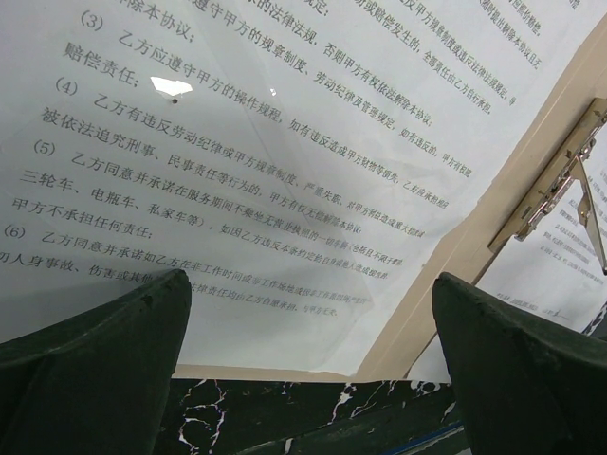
<question>Quick check: fingertips to the clip, along the approach axis, how far in centimetres? Just the number.</question>
<answer>9.0</answer>
<question>The paper located at column 257, row 144 vs the bare folder board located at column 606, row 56, closer to tool tip?</question>
<answer>paper</answer>
<question>Does the clip sit on the left-hand side of the gripper in this picture?</question>
<answer>No</answer>
